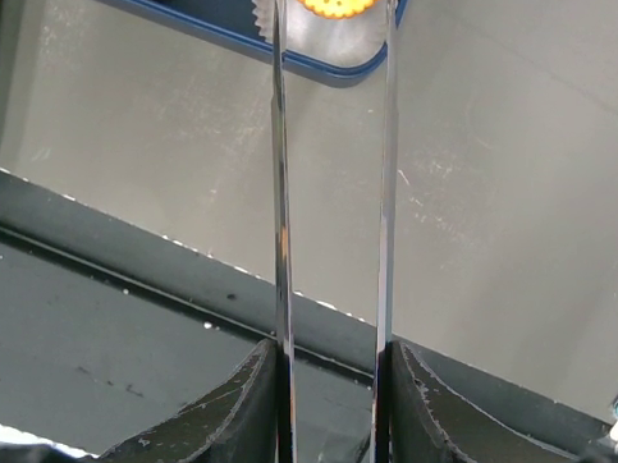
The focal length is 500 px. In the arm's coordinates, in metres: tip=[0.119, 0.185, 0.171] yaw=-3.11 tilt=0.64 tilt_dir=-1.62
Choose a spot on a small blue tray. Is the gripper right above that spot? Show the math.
Small blue tray: at (209, 5)
Where the gripper would land: (322, 255)
Error right in the picture ≈ -0.061 m
Error up in the picture ≈ 0.136 m
Picture right, in the arm's axes = (cos(yaw), sin(yaw)) = (cos(-3.11), sin(-3.11)) = (-1.000, -0.032)
Picture up, in the arm's axes = (-sin(yaw), cos(yaw)) = (0.032, -1.000)
Move = error right × picture right + error up × picture up = -0.061 × (-1.000, -0.032) + 0.136 × (0.032, -1.000) = (0.065, -0.134) m
New position = tip + move = (0.119, 0.185) + (0.065, -0.134) = (0.184, 0.051) m
Distance to move = √(0.065² + (-0.134)²) = 0.149 m
Lined up (within 0.02 m)? 0.149 ≥ 0.02, so no
